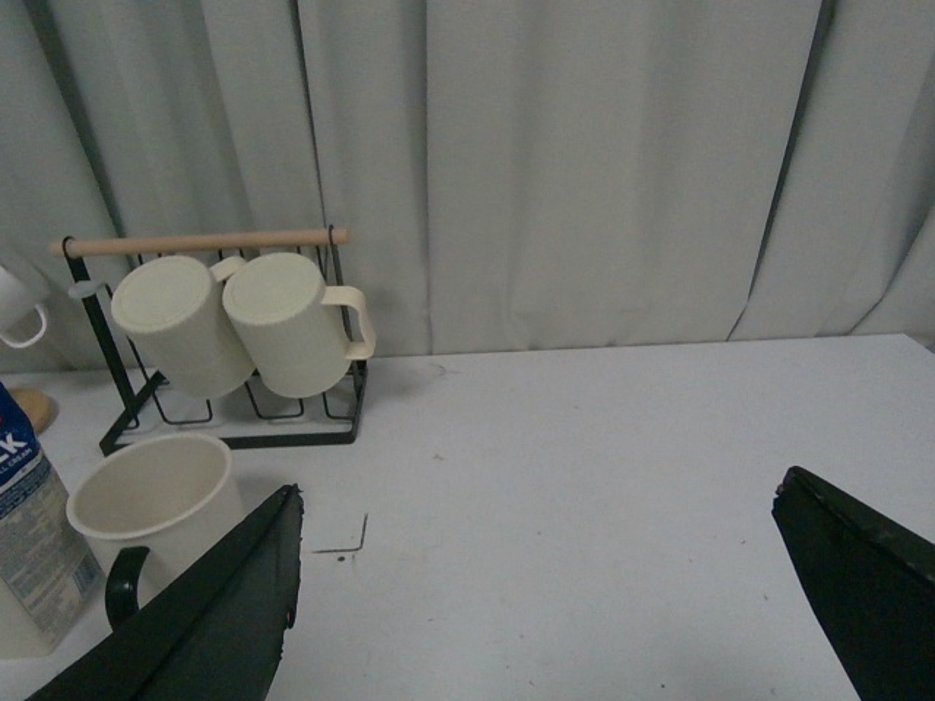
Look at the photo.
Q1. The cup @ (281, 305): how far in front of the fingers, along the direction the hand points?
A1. 0.311 metres

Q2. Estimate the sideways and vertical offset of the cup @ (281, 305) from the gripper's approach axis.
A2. Left: 0.146 metres, down: 0.111 metres

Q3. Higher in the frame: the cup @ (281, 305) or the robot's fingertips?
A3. The cup @ (281, 305)

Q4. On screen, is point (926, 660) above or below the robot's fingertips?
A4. Below

